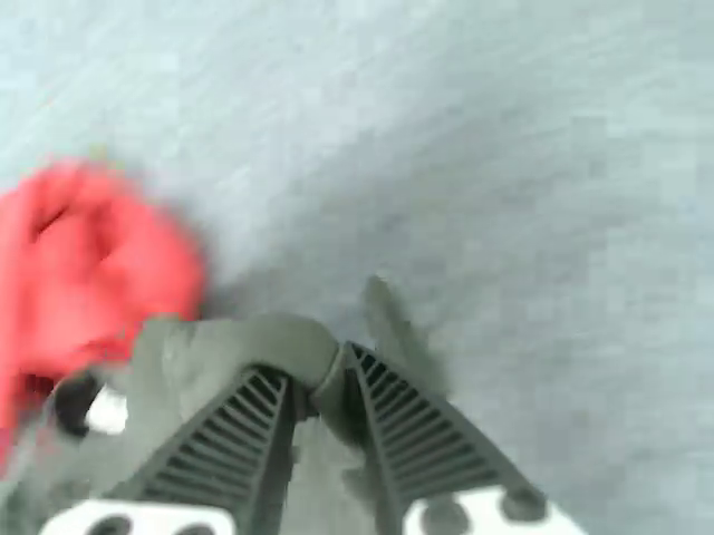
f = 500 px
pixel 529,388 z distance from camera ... 0.258 m.
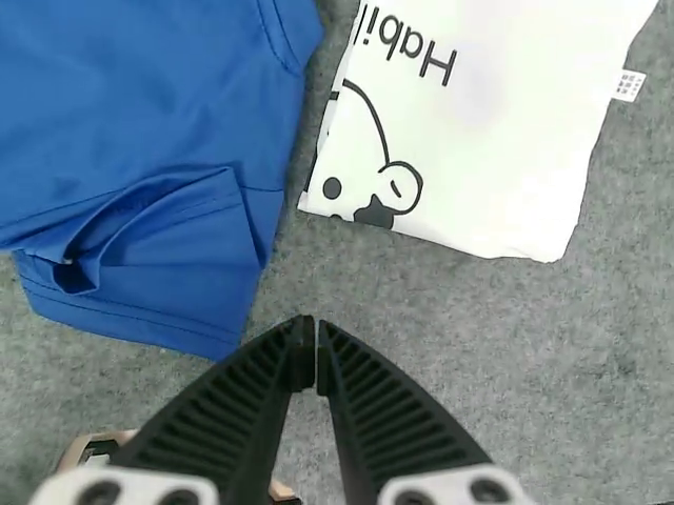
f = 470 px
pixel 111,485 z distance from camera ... 0.071 m.
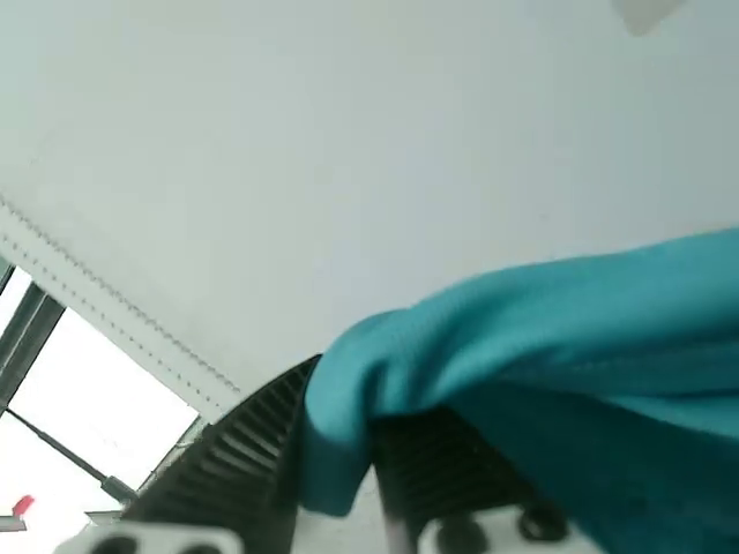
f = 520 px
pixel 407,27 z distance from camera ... 0.481 m.
